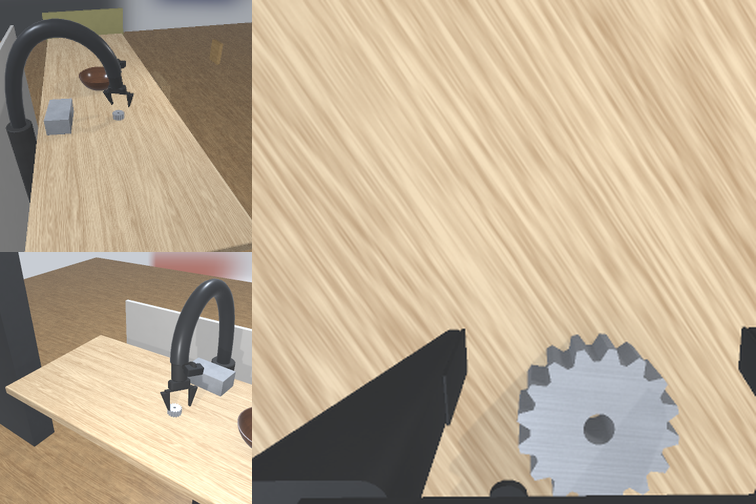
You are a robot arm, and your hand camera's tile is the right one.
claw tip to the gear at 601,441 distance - 3.7 centimetres
